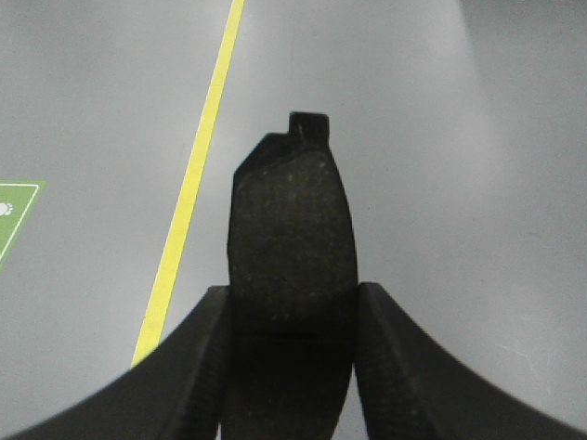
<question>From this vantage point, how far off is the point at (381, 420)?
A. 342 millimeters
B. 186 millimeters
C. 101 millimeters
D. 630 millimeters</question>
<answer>C</answer>
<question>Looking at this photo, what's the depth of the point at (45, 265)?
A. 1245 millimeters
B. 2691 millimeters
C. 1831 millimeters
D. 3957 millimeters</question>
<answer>A</answer>
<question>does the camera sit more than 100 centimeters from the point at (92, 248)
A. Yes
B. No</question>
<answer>A</answer>
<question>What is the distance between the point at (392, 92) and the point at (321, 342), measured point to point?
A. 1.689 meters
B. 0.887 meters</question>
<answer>A</answer>
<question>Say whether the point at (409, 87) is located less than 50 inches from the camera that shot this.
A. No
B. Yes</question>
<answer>A</answer>
